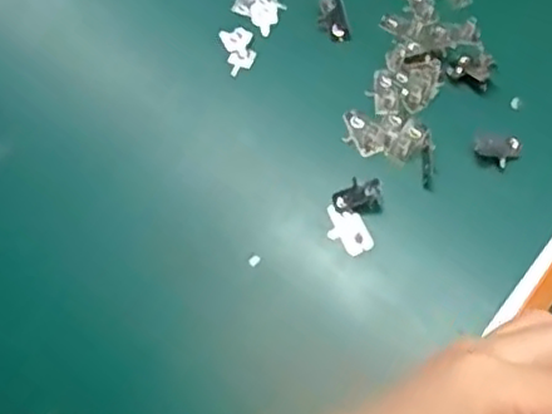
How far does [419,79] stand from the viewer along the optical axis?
1.419ft

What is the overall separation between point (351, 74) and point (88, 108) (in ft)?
0.489

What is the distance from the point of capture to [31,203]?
42.7 cm

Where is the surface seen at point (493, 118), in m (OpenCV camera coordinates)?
(0.121, -0.049, 0.417)

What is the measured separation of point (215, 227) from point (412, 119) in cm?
12.4

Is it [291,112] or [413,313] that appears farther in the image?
[291,112]

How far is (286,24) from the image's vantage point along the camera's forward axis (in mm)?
459

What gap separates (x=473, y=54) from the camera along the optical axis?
43.1 cm

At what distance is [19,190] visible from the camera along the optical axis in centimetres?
42.9

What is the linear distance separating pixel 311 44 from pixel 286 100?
4.0 cm

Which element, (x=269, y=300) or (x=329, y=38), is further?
(x=329, y=38)

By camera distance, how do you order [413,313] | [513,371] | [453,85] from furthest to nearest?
[453,85] > [413,313] > [513,371]

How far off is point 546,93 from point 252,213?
0.179 meters

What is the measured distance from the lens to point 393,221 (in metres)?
0.401

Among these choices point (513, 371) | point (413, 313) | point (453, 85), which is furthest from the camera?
point (453, 85)

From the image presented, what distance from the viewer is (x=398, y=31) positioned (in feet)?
1.464

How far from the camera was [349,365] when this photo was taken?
15.28 inches

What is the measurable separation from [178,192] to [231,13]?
0.120m

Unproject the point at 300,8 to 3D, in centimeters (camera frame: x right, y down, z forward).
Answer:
(1.5, -12.0, 46.2)

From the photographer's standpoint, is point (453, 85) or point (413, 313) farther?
point (453, 85)

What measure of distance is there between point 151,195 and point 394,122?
139mm

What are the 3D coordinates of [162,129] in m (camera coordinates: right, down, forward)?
(-0.063, -0.043, 0.436)

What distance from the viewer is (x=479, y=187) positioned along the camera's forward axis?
1.323 ft
